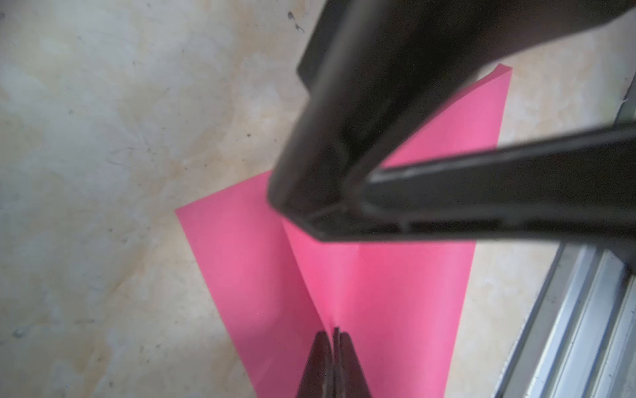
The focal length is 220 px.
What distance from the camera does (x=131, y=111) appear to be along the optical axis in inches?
3.64

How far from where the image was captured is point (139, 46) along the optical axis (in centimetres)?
9.5

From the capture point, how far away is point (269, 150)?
0.343 feet

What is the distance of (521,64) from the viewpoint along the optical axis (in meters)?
0.14

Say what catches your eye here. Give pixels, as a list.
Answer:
- paper [396,293]

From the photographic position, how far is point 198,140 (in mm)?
98

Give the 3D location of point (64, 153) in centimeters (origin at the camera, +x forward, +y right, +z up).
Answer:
(8.6, -10.0, 2.0)

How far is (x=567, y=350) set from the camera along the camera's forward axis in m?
0.14

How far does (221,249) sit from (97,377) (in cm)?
6.1

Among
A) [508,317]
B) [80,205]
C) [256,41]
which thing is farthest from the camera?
[508,317]

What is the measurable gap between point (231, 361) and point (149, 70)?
0.398ft

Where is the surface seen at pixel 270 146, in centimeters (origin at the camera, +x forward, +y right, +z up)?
(10.5, -2.5, 2.7)

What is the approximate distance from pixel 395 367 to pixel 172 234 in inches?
4.56

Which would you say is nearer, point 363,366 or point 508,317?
point 363,366

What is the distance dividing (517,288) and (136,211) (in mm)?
202

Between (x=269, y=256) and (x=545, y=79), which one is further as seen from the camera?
(x=545, y=79)

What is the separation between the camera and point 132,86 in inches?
3.67

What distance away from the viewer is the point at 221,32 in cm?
10.3
